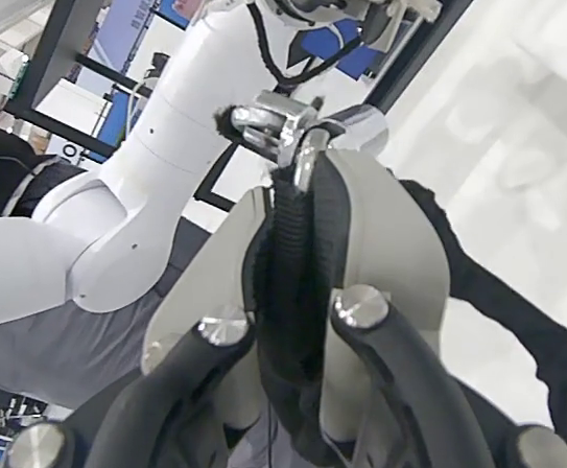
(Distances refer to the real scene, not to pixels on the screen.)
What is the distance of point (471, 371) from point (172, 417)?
396mm

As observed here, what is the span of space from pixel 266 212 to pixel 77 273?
0.384m

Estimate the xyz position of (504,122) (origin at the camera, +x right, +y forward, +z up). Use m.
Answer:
(0.223, 0.491, 0.113)

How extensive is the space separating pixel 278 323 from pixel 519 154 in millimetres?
418

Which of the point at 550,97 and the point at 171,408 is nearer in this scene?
the point at 171,408

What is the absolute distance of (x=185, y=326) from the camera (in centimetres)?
9.3

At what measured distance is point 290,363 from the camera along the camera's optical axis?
0.118 meters

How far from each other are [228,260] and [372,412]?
0.139 ft

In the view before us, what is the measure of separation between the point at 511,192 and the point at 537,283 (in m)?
0.098

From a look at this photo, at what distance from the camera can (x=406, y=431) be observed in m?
0.070

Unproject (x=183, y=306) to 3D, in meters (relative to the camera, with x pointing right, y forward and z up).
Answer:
(-0.019, 0.098, -0.013)

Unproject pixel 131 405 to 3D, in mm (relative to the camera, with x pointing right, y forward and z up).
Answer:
(-22, 75, -24)

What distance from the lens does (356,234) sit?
0.099 metres

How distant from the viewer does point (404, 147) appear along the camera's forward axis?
25.47 inches

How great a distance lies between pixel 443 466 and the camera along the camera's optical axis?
64mm

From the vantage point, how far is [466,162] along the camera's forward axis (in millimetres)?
524

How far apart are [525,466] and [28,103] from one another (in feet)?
3.064

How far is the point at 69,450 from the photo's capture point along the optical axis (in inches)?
2.90

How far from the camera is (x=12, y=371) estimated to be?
59.4 cm
